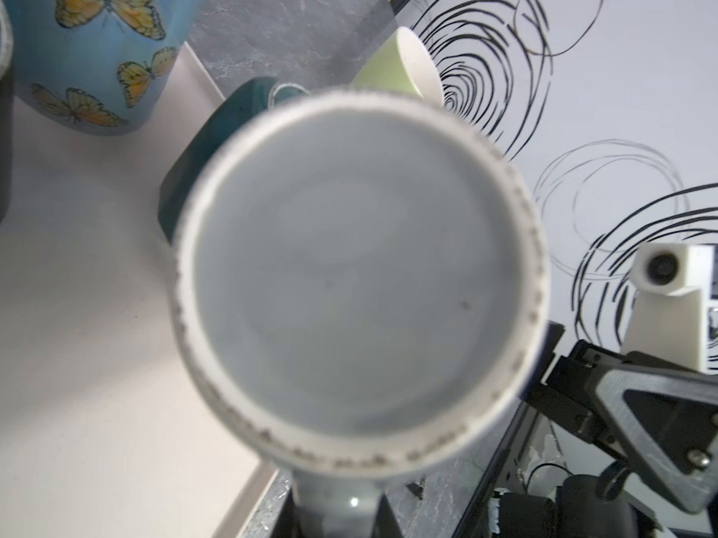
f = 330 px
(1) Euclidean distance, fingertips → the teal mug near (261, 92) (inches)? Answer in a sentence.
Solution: The distance from the fingertips to the teal mug near (261, 92) is 6.4 inches.
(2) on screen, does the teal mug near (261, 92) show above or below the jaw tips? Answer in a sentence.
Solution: The teal mug near (261, 92) appears above the jaw tips in the image.
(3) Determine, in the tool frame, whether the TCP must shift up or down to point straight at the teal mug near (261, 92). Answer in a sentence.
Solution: In the gripper's frame, pointing straight at the teal mug near (261, 92) requires the gripper to move up.
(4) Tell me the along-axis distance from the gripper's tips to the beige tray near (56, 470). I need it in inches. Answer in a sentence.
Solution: Depth-wise, along the approach, the beige tray near (56, 470) lies in front of the fingers by 2.0 inches.
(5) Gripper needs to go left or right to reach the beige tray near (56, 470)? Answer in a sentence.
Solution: In the photo, the beige tray near (56, 470) is found to the left of the gripper.
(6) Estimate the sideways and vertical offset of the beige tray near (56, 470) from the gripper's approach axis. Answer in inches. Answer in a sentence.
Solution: The sideways and vertical offset from the gripper's axis to the beige tray near (56, 470) is 5.3 inches left and 2.1 inches down.
